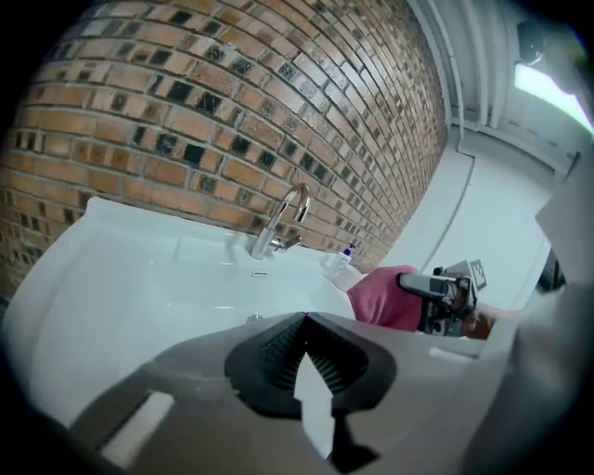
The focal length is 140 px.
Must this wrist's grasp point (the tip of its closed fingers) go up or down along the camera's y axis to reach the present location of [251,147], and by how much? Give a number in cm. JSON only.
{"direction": "up", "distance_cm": 29.4}

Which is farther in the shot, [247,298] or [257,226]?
[257,226]

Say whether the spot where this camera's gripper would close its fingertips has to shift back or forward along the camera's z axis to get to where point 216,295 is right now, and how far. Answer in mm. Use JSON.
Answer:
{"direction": "forward", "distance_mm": 198}

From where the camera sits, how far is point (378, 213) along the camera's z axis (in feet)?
2.539

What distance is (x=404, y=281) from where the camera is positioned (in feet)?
0.595

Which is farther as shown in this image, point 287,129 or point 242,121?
point 287,129

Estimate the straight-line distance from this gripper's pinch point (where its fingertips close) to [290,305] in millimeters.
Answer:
364

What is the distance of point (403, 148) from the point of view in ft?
1.962

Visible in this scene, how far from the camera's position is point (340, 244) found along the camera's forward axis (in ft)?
2.418

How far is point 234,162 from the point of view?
31.6 centimetres

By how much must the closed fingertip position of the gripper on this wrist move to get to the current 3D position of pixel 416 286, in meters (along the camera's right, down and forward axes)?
(0.171, 0.018, 0.062)

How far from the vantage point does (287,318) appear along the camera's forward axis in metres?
0.091

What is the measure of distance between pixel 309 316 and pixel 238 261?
342mm

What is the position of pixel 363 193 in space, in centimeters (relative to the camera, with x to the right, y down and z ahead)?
(30.5, -22.1, 61.6)

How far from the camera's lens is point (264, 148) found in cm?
33.1

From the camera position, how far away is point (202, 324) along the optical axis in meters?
0.259

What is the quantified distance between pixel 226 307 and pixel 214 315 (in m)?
0.037

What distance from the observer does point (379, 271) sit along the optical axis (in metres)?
0.222

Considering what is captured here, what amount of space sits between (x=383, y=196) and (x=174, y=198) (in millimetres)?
924

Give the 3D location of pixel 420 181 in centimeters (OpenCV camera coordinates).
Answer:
(100.1, -48.3, 89.2)

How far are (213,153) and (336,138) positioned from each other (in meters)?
0.387

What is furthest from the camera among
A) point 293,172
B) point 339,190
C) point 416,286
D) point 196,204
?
point 339,190

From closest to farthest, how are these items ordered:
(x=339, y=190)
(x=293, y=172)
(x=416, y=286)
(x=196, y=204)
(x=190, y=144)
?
(x=416, y=286)
(x=190, y=144)
(x=196, y=204)
(x=293, y=172)
(x=339, y=190)

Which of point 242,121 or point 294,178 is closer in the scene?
point 242,121

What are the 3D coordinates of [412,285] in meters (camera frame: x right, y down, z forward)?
(0.173, 0.070, 0.175)

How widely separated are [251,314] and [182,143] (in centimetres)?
46.4

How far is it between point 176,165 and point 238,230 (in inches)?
9.80
